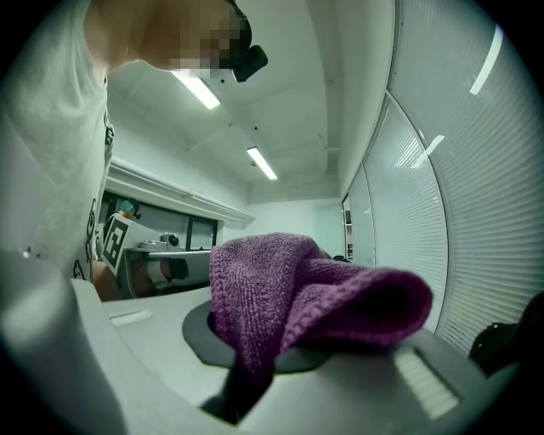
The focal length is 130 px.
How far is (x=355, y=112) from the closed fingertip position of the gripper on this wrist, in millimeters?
2266

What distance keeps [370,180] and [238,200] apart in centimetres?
356.5

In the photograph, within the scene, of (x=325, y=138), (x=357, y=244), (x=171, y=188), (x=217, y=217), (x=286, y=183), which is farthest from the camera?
(x=286, y=183)

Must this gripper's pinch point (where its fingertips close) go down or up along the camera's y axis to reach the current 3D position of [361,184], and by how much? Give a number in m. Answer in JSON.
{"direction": "up", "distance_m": 0.510}

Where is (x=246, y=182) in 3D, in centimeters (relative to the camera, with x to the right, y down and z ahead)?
(-80.0, -111.3, 450.8)

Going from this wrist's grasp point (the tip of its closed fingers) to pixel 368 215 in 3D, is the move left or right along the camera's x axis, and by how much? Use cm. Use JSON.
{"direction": "right", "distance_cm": 144.0}

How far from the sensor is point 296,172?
401.9 cm

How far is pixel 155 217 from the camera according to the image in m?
2.190

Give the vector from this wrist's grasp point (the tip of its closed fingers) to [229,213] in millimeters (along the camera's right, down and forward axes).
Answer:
(-1216, -35, 3708)

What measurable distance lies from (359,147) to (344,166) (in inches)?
45.94

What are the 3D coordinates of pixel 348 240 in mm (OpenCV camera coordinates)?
(2190, 741, 3151)

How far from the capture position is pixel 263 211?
4361mm

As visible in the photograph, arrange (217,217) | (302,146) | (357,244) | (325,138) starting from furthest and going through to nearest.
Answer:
1. (217,217)
2. (302,146)
3. (325,138)
4. (357,244)

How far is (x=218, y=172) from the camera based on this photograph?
3306mm

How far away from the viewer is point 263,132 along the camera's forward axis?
249.2 cm

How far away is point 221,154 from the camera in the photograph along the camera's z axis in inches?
117.66

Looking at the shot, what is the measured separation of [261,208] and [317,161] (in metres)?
2.341

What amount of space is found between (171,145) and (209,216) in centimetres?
195.0

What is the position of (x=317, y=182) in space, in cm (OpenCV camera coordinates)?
(156.3, -100.0, 393.9)

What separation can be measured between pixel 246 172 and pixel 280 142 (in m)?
1.499

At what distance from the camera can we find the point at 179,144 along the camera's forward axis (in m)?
2.171

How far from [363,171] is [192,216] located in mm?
3800

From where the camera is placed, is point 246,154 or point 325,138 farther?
point 246,154

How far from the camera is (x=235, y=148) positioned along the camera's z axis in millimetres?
2798

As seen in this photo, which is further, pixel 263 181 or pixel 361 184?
pixel 263 181

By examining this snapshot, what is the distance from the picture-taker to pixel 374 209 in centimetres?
139.0

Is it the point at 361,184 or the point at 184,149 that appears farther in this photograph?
the point at 184,149
